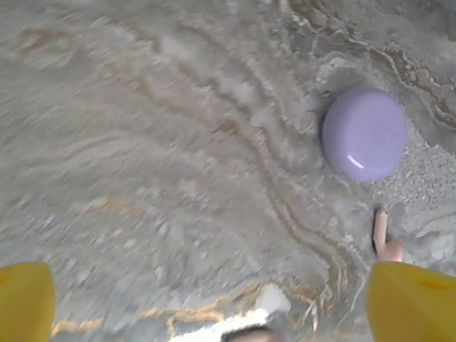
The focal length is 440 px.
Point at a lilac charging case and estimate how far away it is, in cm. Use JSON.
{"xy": [364, 130], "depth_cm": 22.8}
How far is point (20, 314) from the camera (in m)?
0.074
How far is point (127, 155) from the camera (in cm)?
18.7
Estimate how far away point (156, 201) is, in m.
0.193
